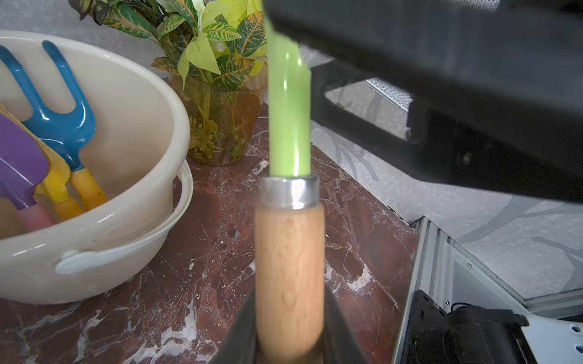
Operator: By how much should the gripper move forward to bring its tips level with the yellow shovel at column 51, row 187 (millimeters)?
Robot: 119 mm
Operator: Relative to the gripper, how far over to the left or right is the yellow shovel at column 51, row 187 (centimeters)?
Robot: 24.1 cm left
